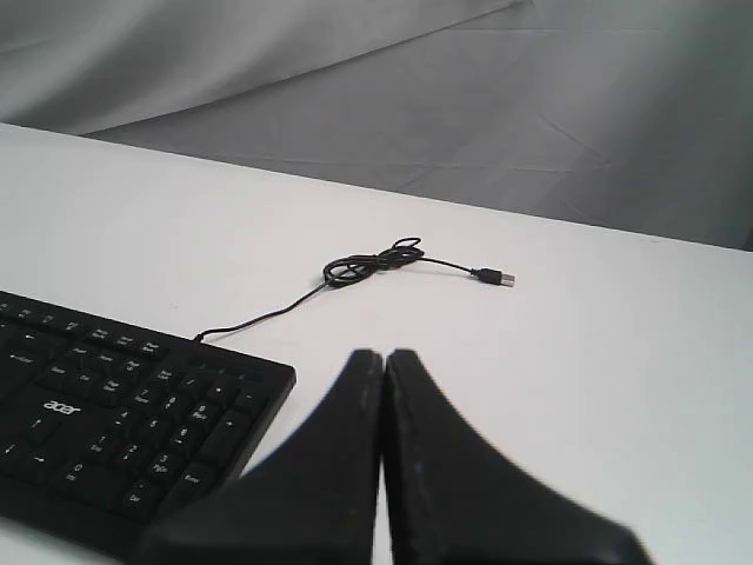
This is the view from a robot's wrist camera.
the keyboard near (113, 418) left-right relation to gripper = Left
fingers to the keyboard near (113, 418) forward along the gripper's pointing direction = 18 cm
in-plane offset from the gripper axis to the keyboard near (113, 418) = Left 15 cm, then down 13 cm
